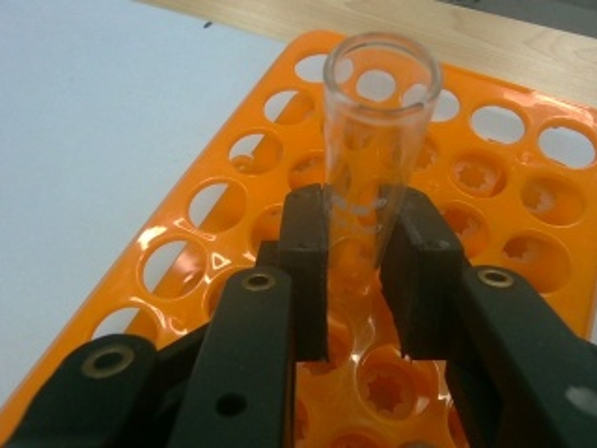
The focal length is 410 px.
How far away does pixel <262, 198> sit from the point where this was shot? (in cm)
12.5

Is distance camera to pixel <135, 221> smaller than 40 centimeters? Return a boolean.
true

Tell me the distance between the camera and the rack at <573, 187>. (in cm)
11.7

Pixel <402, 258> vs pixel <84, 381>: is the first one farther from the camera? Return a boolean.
true

